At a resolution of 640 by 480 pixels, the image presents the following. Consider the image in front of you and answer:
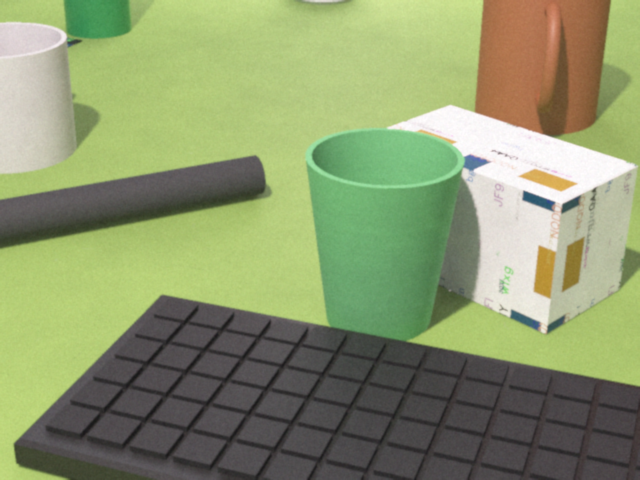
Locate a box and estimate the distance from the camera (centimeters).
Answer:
(531, 219), 53.0 centimeters

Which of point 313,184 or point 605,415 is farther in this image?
point 313,184

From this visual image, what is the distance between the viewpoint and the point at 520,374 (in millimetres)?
484

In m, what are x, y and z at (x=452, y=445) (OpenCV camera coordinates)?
(0.053, 0.082, 0.438)

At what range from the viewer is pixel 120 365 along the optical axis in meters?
0.49

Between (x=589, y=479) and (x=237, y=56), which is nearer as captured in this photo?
(x=589, y=479)

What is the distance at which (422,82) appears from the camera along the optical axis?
89.7 cm

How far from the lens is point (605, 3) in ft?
2.52

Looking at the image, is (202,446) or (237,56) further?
(237,56)

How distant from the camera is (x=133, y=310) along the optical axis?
563 mm

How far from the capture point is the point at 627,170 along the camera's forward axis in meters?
0.55

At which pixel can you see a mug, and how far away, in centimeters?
(532, 60), 77.1 centimeters

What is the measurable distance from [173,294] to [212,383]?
0.372ft

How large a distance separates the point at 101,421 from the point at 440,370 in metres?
0.15

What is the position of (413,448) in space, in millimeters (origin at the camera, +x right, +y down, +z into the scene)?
(37, 83, 437)

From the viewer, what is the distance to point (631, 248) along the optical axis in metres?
0.63

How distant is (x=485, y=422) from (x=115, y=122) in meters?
0.45

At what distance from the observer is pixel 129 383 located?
47.7 cm

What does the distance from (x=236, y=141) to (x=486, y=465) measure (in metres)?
0.40
